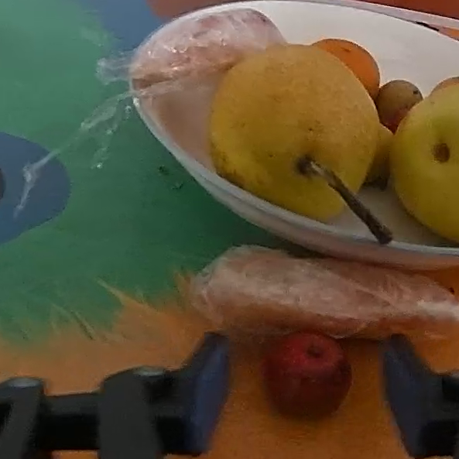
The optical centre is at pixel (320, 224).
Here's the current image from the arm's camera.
Please state where the small red apple is relative to the camera as three numbers (x, y, z) in cm, using axes x forward, y right, z up. 15.0, -0.1, -4.3
